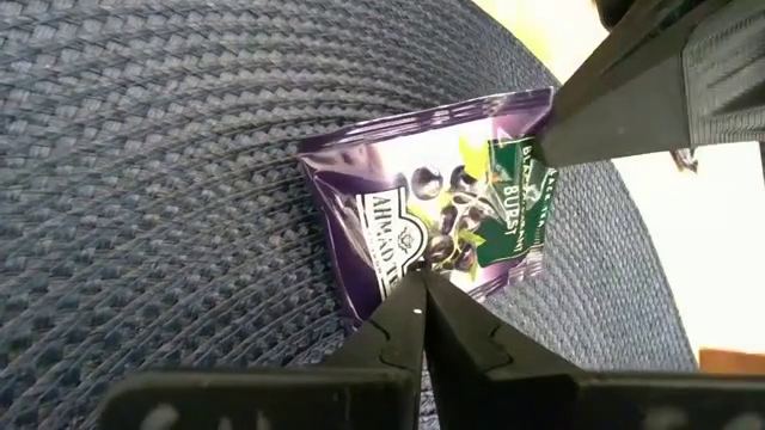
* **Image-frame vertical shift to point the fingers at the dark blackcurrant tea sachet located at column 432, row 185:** up
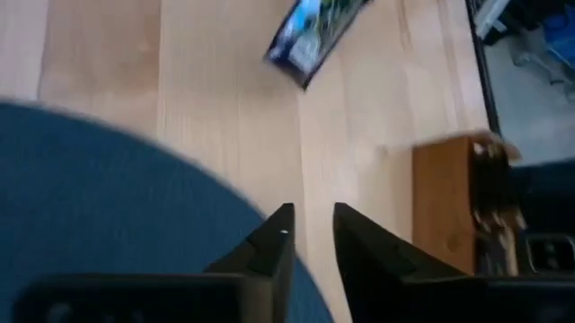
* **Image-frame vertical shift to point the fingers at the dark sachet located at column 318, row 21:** up
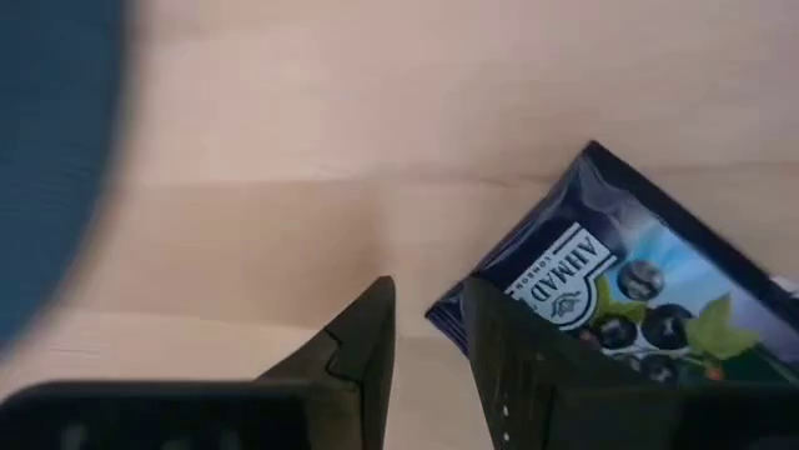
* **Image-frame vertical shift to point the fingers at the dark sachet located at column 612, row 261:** up
